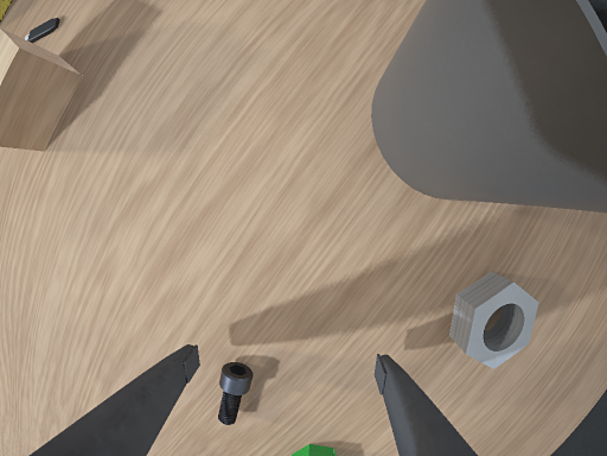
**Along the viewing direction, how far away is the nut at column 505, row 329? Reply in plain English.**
It's about 12.3 centimeters away.

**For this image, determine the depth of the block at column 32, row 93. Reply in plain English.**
Roughly 9.8 centimeters from the viewpoint.

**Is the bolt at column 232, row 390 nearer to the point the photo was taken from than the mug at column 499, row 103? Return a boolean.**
false

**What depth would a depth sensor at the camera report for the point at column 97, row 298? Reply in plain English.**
It's roughly 13.9 centimeters from the lens.

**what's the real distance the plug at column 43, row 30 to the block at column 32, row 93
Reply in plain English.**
It's about 7.7 centimeters.

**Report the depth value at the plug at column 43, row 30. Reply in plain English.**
Around 11.6 centimeters.

